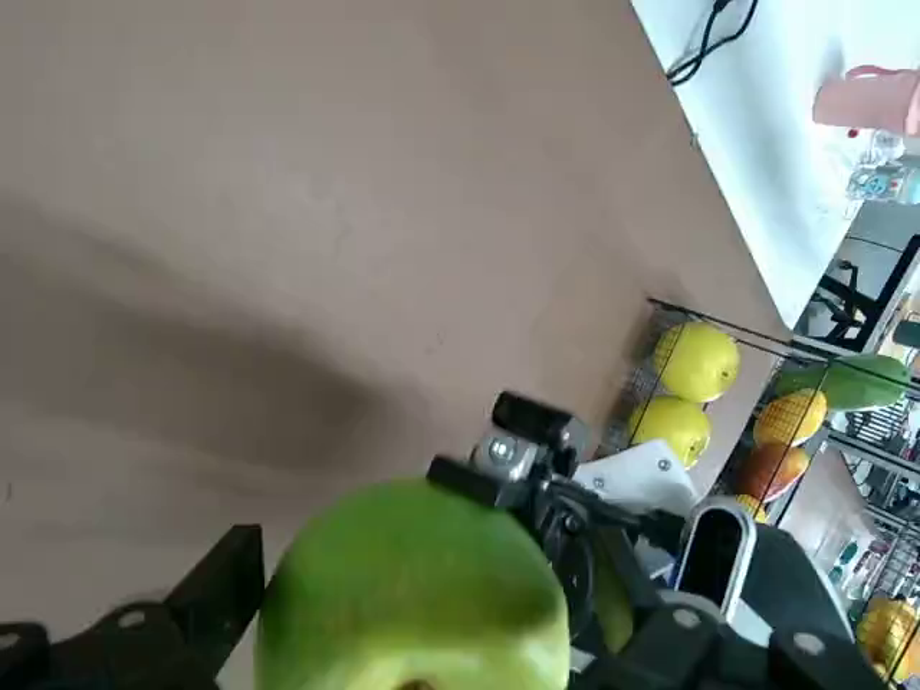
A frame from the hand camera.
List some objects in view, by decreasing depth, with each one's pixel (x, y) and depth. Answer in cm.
1. clear plastic bottle: [896, 183]; 108.7 cm
2. clear plastic bottle: [884, 147]; 108.6 cm
3. pink cup: [870, 97]; 86.6 cm
4. black cable: [679, 75]; 66.2 cm
5. green mango: [864, 381]; 66.0 cm

